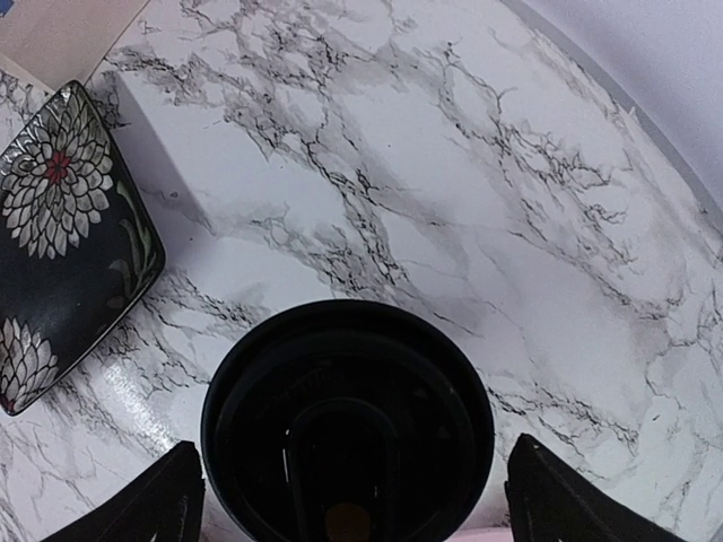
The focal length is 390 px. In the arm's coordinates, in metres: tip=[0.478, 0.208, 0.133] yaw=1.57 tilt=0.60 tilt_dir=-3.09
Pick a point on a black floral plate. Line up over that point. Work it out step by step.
Black floral plate: at (81, 248)
Spot straight below the gripper: (356, 465)
Error right in the image ≈ -0.188 m
Error up in the image ≈ 0.085 m
Image right, in the arm's axes = (cos(yaw), sin(yaw)) = (cos(1.57), sin(1.57)) = (0.001, 1.000)
Image up, in the arm's axes = (-sin(yaw), cos(yaw)) = (-1.000, 0.001)
Move = error right · image right + error up · image up = -0.188 · (0.001, 1.000) + 0.085 · (-1.000, 0.001) = (-0.085, -0.188) m
Target = tip + move = (0.478, 0.208) + (-0.085, -0.188) = (0.393, 0.020) m
Distance to move = √((-0.085)² + (-0.188)²) = 0.206 m
Lined up before the move (within 0.02 m)? 0.206 ≥ 0.02, so no
